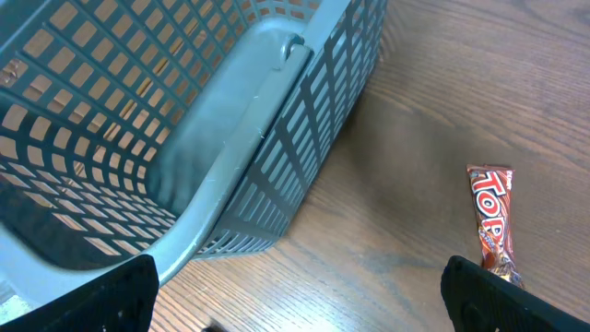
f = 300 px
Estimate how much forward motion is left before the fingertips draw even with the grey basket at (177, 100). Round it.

approx. 37 centimeters

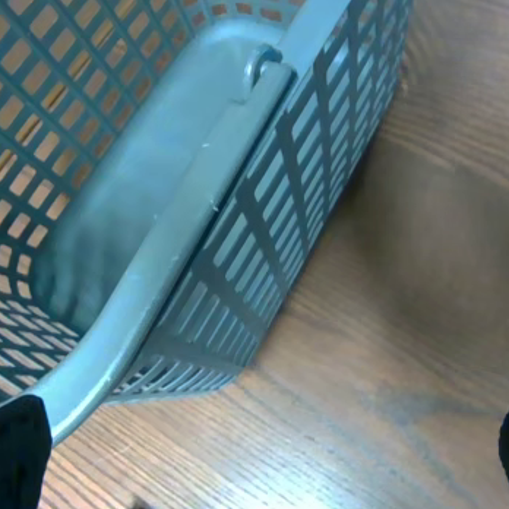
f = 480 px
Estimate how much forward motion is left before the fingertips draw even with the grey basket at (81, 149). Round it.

approx. 37 centimeters

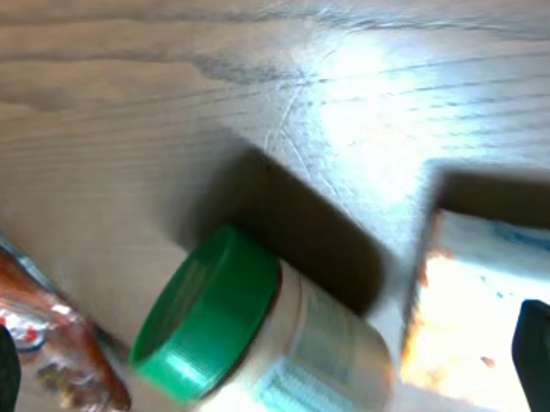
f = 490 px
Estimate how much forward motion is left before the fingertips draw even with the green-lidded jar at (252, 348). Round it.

approx. 5 centimeters

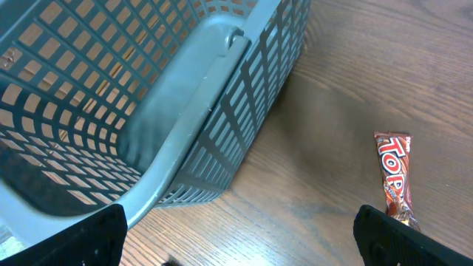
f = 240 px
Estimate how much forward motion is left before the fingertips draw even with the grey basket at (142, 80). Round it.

approx. 37 centimeters

